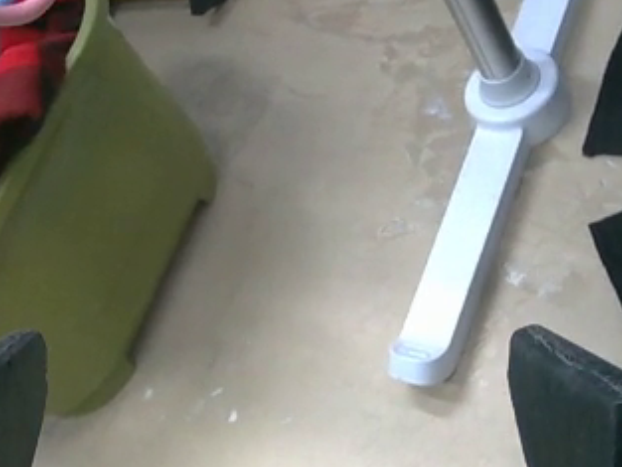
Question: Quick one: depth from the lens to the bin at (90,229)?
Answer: 45.7 cm

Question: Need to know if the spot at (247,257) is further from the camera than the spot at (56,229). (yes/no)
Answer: yes

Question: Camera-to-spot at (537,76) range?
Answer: 45.2 cm

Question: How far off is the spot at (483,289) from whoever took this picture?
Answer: 43.7 cm

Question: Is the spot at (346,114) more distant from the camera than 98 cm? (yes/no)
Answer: no

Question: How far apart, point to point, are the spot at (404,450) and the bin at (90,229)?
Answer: 21.9 cm

